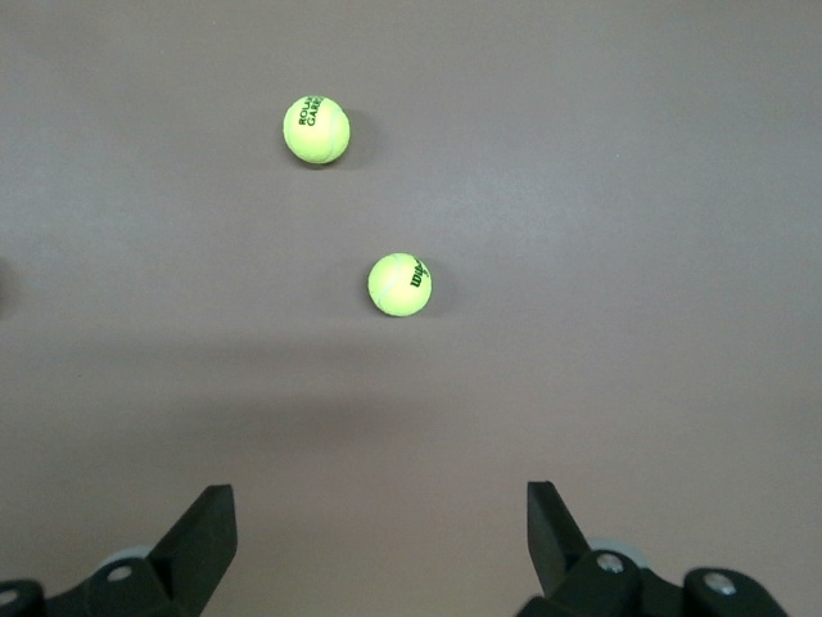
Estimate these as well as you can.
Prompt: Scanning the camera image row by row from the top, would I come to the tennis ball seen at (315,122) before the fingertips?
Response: yes

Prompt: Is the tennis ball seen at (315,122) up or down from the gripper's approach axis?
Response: up

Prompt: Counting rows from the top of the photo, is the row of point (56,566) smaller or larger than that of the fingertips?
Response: larger

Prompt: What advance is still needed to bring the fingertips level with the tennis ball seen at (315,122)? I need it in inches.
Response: 14.1 inches

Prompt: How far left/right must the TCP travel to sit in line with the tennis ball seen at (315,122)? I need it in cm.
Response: 8.4 centimeters to the left

